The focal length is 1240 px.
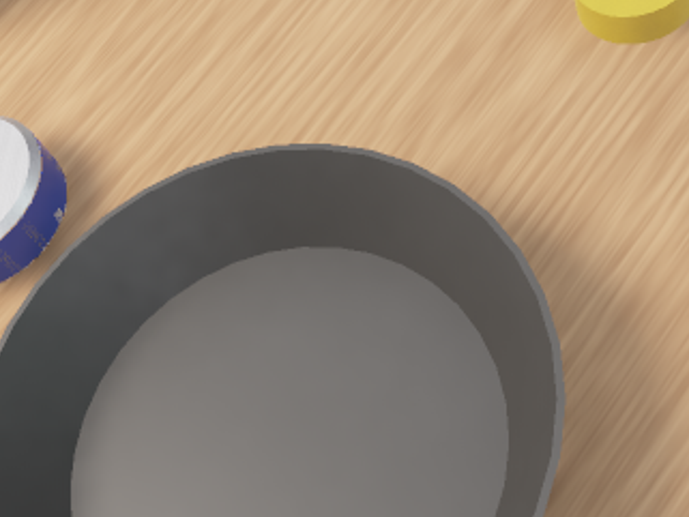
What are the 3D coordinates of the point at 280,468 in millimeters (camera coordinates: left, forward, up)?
(26, 496, -84)

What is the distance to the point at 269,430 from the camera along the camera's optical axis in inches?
19.91

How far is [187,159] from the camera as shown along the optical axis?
595mm

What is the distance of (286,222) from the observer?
21.26 inches

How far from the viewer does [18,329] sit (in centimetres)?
52.0

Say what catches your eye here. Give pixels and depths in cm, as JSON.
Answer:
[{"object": "pan", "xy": [262, 445], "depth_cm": 50.3}]

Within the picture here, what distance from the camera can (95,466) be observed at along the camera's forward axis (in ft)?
1.710

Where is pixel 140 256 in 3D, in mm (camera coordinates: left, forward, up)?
(90, 542, 1)

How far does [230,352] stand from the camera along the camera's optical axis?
20.83 inches

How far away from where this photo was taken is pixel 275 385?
51.5 centimetres

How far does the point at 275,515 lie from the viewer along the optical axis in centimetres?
48.6
